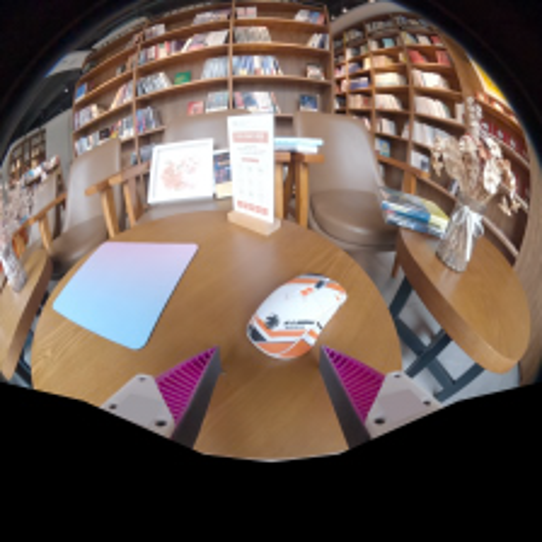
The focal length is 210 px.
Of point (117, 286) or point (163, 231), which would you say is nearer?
point (117, 286)

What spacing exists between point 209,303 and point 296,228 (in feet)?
0.737

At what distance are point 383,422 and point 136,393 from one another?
11.5cm

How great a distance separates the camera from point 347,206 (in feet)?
2.439

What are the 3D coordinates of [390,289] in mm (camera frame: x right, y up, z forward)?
(661, -105, 1037)

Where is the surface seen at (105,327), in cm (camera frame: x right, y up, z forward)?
(-21.6, -7.5, 20.3)

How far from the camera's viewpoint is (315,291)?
22.7 centimetres

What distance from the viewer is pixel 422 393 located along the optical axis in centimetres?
7.0

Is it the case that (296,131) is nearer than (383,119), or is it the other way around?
(296,131)

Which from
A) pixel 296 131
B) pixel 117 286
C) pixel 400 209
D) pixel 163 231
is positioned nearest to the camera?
pixel 117 286

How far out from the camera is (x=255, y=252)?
1.096ft

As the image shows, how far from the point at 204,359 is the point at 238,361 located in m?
0.071

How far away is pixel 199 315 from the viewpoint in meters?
0.236

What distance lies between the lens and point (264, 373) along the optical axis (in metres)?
0.185

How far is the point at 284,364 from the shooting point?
19.3cm

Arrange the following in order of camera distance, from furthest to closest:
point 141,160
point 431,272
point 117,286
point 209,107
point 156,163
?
point 141,160 → point 209,107 → point 156,163 → point 431,272 → point 117,286

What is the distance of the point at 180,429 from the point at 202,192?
2.846ft

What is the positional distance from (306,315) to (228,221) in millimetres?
287

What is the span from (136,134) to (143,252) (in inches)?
68.99

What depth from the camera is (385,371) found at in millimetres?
178

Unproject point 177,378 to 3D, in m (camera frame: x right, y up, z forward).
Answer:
(-0.054, -0.063, 0.102)

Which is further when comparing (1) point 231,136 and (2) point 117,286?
(1) point 231,136

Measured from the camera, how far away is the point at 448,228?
29.8 centimetres
